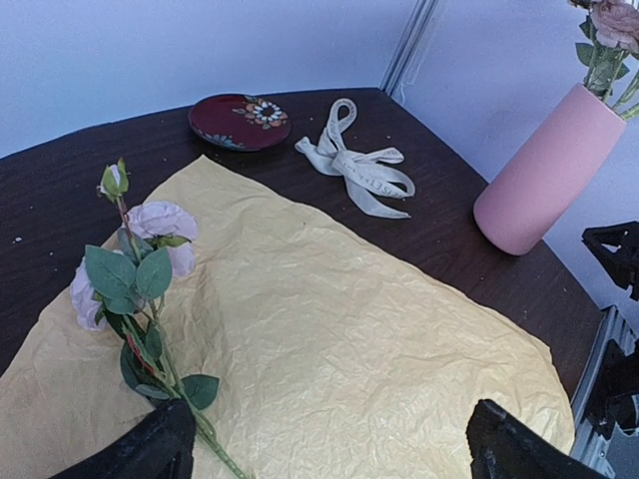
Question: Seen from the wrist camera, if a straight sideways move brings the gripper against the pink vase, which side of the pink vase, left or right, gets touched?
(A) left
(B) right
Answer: A

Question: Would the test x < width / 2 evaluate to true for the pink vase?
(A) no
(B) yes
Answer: A

